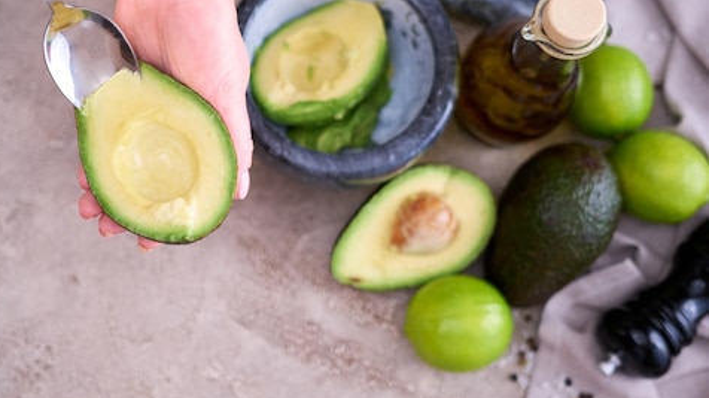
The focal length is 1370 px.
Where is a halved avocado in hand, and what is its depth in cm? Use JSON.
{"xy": [157, 157], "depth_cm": 69.4}
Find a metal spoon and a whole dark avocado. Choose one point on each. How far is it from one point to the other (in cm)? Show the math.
Metal spoon: pixel (67, 26), depth: about 71.5 cm
Whole dark avocado: pixel (553, 222), depth: about 76.6 cm
Gap across the image: about 28.5 cm
Depth gap = 76.6 - 71.5 = 5.1 cm
Straight-line distance = sqrt(gap across the image^2 + depth gap^2) = sqrt(28.5^2 + 5.1^2) = 29.0 cm
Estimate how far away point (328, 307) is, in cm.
81.5
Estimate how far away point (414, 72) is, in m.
0.806
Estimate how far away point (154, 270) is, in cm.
82.0
